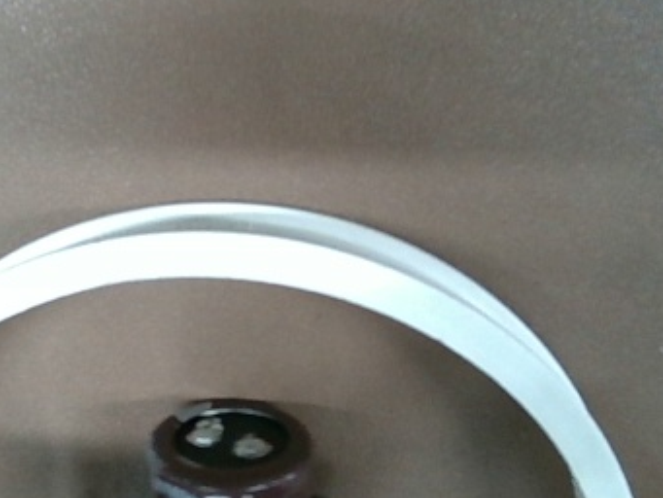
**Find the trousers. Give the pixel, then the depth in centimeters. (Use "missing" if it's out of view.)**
missing

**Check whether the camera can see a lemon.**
No

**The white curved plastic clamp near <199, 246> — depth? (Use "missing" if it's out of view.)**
11.6cm.

